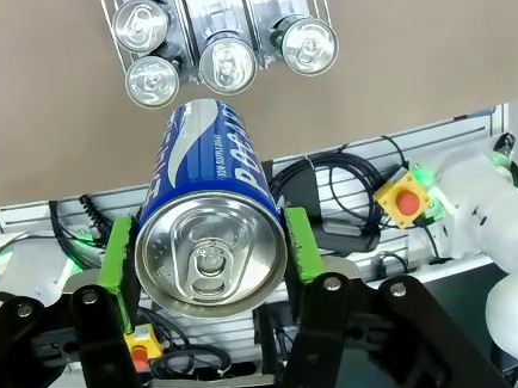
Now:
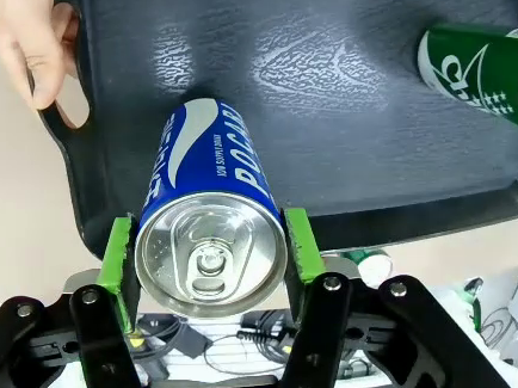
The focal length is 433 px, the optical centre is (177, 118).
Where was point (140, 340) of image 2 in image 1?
hidden
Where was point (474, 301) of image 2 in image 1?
[510, 164]
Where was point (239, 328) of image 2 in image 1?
hidden
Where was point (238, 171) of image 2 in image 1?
on the gripper
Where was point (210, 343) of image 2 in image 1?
hidden
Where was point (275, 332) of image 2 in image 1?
hidden
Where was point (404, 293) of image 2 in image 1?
on the gripper
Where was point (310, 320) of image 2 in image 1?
on the gripper
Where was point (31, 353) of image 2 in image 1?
on the gripper
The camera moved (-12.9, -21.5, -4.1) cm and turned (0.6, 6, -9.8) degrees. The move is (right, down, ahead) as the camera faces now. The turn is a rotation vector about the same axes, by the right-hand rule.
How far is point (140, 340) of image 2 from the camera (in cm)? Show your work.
Match in image 1: hidden, so can't triangulate
Depth ~ 77.9 cm
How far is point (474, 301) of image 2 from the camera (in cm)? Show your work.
Match in image 1: (510, 164)
Lens distortion: too large to triangulate
Depth ~ 75.7 cm
